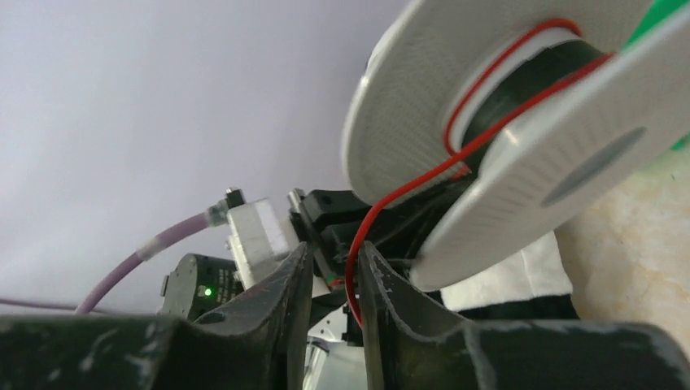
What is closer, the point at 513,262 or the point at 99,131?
the point at 513,262

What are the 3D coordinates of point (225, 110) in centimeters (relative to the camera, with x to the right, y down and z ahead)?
(-26.7, -19.5, 78.3)

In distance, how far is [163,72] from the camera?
2.367 feet

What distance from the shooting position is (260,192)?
864 millimetres

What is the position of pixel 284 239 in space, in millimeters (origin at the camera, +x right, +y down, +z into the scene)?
(-32, 22, 183)

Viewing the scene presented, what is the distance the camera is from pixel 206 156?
0.796 meters

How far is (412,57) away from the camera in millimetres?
143

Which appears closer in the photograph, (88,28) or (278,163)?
(88,28)

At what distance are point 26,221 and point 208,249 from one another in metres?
0.356

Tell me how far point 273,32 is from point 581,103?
0.783 metres

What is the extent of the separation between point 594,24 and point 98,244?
91.1cm

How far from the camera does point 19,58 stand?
63.4 centimetres

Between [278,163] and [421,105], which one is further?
[278,163]

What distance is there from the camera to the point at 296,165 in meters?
0.878

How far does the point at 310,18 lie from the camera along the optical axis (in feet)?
2.606

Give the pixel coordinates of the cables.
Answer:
(408,186)

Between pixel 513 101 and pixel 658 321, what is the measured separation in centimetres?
35.7

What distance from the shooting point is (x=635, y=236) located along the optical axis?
15.31 inches
